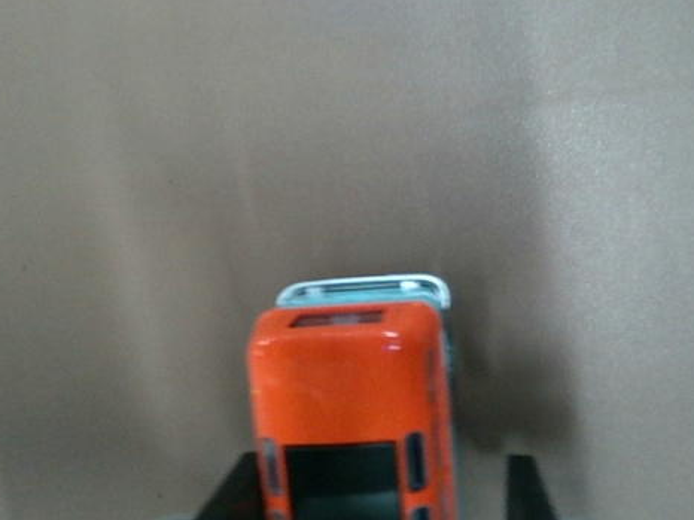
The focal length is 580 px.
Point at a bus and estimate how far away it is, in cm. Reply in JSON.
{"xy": [350, 353], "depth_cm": 12.4}
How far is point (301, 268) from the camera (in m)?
0.180
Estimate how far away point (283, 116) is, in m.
0.174
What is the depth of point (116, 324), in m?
0.186
